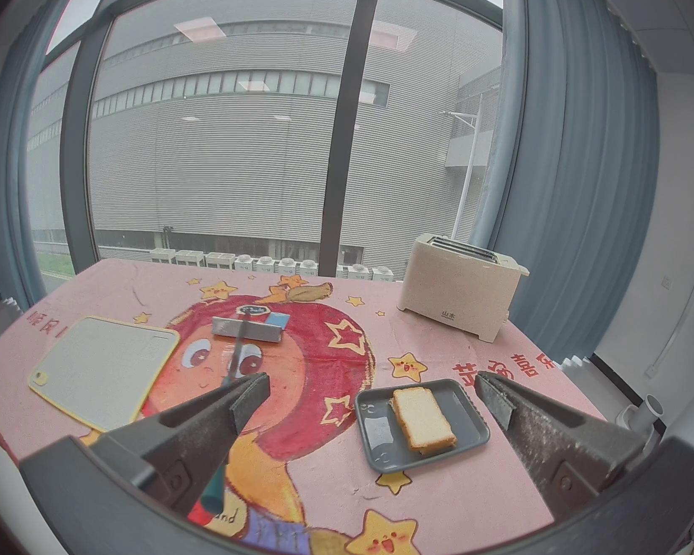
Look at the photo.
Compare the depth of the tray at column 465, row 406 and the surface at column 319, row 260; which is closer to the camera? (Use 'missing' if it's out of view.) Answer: That's the tray at column 465, row 406.
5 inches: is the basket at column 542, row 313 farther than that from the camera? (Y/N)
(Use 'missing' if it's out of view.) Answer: missing
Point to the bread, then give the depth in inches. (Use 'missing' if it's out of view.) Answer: column 421, row 419, 9.1 inches
